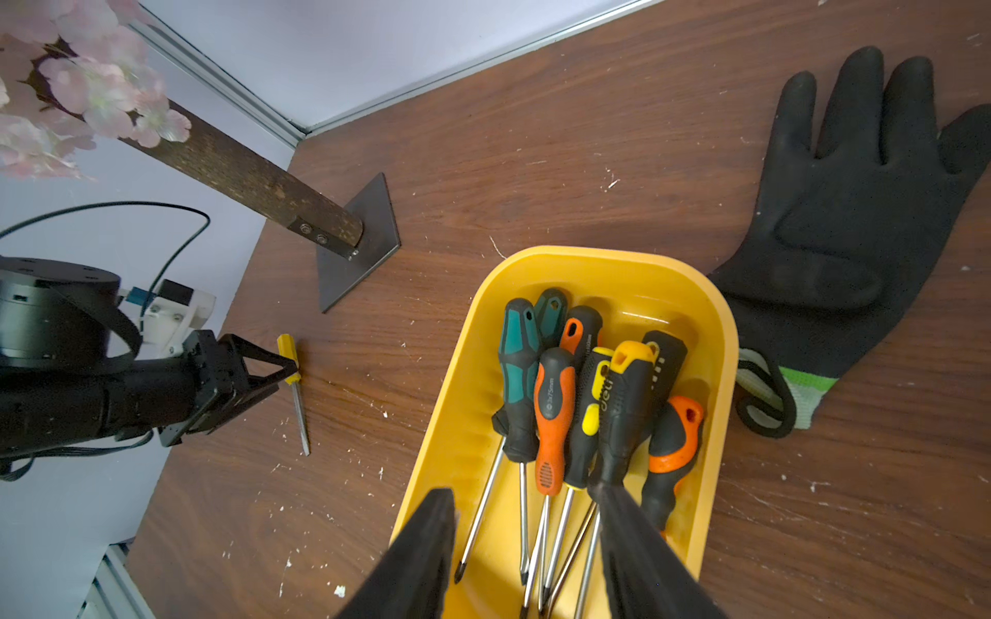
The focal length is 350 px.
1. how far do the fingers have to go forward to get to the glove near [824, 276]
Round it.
about 5 inches
